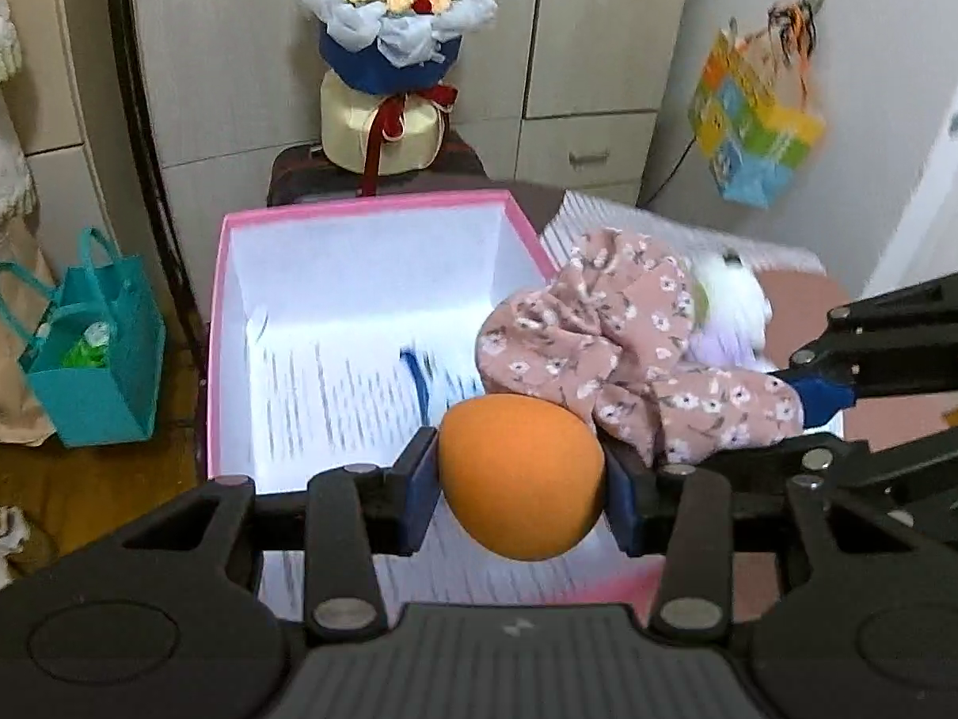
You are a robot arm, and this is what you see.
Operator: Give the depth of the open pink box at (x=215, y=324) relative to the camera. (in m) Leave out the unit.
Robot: 0.295
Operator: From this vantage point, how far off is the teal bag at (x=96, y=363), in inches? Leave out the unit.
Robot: 30.5
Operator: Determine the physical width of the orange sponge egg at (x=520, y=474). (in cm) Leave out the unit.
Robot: 3.7
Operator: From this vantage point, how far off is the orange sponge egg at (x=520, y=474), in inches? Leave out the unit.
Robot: 4.7
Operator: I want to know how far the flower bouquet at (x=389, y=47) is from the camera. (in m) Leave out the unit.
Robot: 0.674
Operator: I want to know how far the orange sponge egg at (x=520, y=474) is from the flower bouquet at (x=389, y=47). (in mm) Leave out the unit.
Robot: 675
